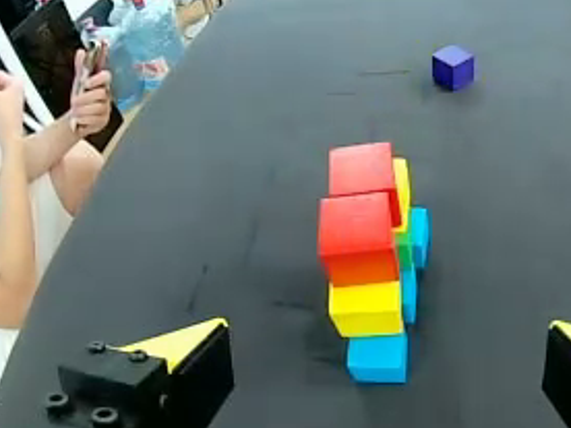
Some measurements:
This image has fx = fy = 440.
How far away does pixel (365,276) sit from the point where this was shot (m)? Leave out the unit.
0.188
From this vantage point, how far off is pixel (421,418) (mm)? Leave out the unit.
228
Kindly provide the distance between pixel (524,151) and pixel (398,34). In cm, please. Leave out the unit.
24.3
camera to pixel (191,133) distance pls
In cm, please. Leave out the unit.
46.0
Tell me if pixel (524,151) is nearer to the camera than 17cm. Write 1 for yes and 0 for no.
0
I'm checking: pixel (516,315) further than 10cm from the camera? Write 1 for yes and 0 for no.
1
